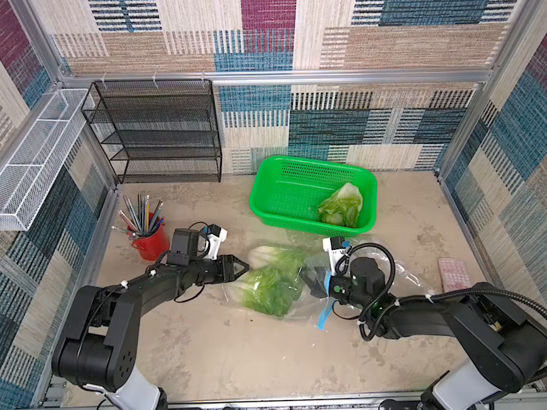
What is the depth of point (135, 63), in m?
0.93
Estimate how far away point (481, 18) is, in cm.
85.6
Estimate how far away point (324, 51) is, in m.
0.92
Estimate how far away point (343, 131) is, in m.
1.14
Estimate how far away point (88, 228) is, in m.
1.11
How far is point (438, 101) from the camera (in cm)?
105.2
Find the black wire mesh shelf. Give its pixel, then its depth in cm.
(150, 130), 110.8 cm
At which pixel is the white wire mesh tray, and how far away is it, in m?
(16, 197), 0.721 m
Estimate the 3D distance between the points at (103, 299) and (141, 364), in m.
0.41
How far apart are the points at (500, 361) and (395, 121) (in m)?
0.82
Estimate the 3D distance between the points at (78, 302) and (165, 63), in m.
0.69
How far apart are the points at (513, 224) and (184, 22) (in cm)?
100.0
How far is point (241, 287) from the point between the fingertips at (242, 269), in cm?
6.6
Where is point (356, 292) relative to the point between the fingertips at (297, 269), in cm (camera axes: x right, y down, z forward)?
11.3, 2.2, -14.5
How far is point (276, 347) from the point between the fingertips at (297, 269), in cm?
19.6
